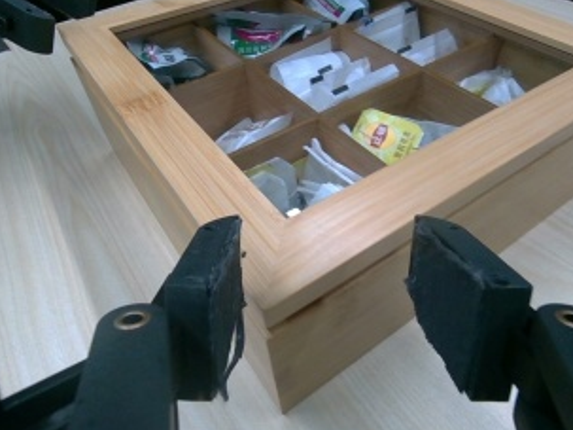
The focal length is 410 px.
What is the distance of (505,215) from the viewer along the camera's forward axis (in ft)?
0.62

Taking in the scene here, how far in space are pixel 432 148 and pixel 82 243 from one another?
208 millimetres

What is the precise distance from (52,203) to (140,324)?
25.2 cm

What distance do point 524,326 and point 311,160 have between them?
130 mm

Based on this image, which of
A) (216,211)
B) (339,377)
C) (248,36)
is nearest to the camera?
(216,211)

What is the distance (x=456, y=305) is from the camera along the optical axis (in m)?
0.08

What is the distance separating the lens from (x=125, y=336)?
2.41 inches

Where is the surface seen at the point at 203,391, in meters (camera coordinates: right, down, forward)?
(-0.015, 0.031, 0.073)

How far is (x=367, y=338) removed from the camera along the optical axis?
0.18 meters

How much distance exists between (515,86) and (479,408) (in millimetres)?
157

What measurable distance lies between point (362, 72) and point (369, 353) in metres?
0.16

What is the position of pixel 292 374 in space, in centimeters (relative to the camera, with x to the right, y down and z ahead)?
(0.2, 5.9, 15.3)

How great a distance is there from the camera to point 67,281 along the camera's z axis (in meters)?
0.23

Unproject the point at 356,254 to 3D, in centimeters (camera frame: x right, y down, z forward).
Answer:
(2.1, 1.2, 12.2)

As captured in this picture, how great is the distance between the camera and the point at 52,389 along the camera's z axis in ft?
0.20

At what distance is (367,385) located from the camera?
0.605ft

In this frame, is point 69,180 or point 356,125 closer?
point 356,125

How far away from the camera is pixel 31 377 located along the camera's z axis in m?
0.20

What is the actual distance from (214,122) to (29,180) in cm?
15.1

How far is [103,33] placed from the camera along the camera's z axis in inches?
9.18

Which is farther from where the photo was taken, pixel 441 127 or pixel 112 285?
pixel 112 285

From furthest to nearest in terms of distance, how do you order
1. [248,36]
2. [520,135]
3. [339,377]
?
[248,36] > [339,377] > [520,135]

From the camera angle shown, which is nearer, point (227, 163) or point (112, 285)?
point (227, 163)
